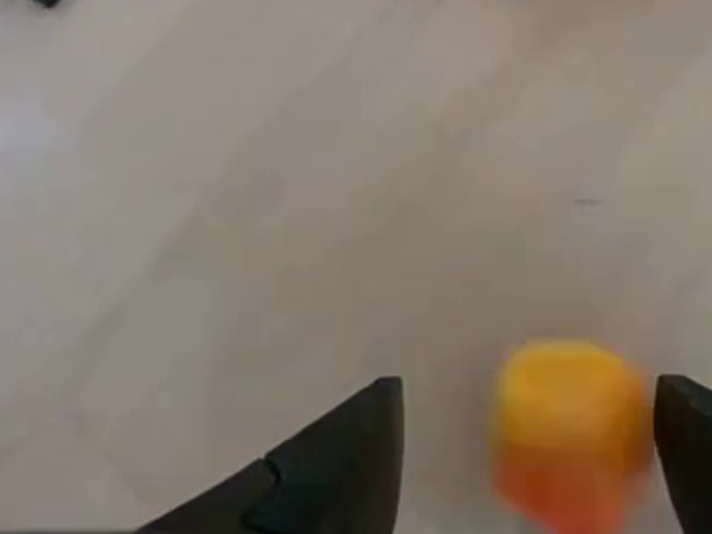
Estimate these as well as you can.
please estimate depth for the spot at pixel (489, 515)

about 12 cm

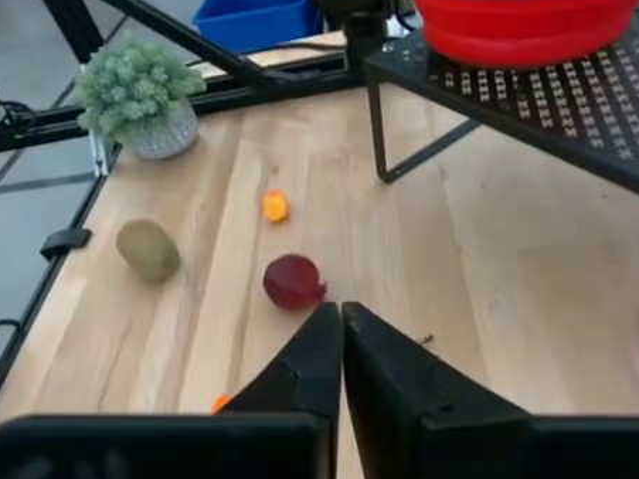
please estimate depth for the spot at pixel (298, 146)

about 57 cm

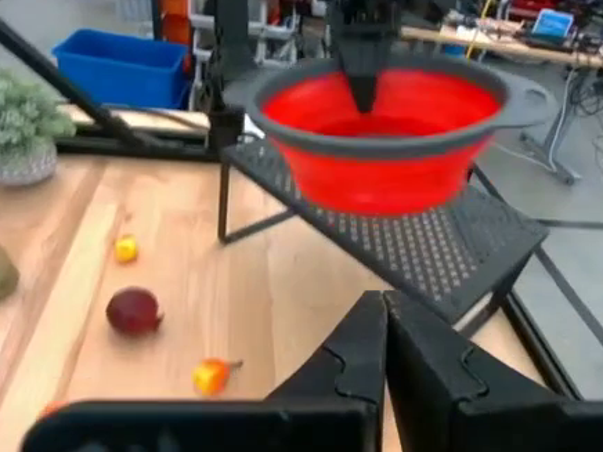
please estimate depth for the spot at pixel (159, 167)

about 72 cm

